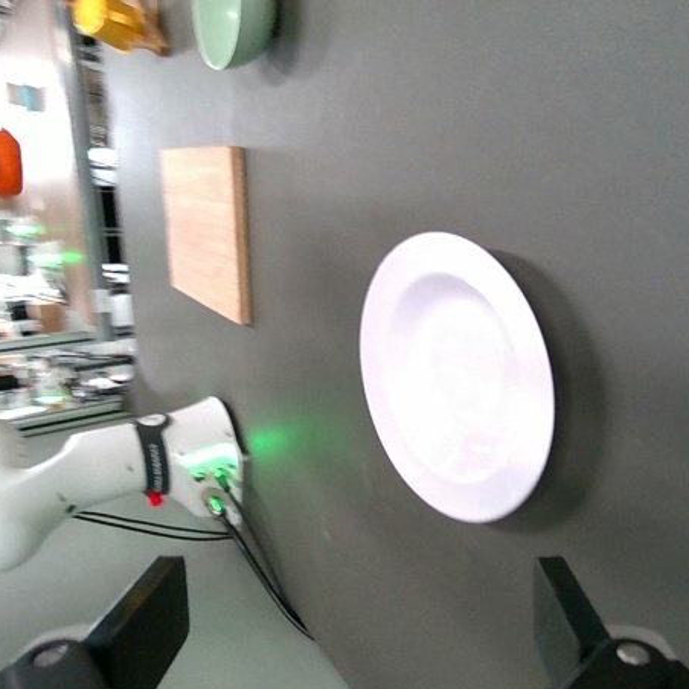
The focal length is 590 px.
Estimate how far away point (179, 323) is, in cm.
113.1
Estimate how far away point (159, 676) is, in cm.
13.7
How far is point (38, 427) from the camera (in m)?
1.362
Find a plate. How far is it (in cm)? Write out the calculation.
Location: (459, 387)
Endpoints: (421, 233), (493, 520)
Size in the image = √((493 - 421)² + (520 - 233)²) = 296 px
Real size ≈ 21.4 cm
Depth = focal length · real size / size in the image = 590 · 21.4 / 296 = 42.7 cm
